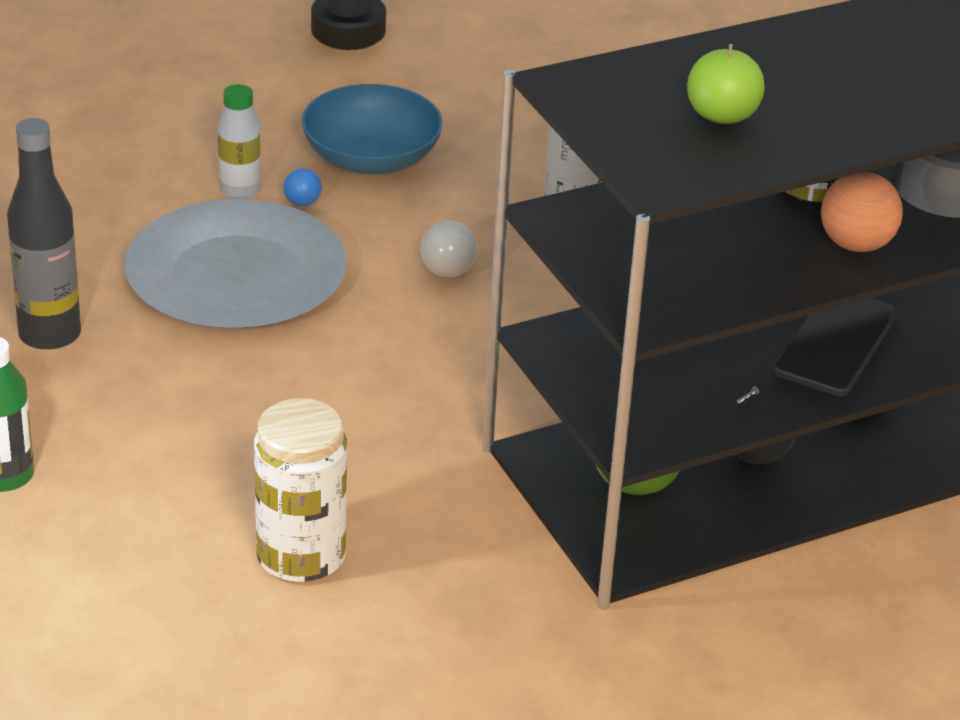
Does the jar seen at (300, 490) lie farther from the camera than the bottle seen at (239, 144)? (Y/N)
N.

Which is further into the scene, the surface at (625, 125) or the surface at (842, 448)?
The farther one is the surface at (842, 448).

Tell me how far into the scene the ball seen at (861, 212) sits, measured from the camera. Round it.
It's roughly 1.9 m from the lens.

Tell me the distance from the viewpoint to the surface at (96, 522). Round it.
2.1 m.

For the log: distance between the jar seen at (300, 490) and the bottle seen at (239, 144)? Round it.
That's roughly 0.6 m.

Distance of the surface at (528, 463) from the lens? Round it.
Roughly 2.2 m from the viewpoint.

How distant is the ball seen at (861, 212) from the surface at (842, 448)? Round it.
roughly 0.3 m

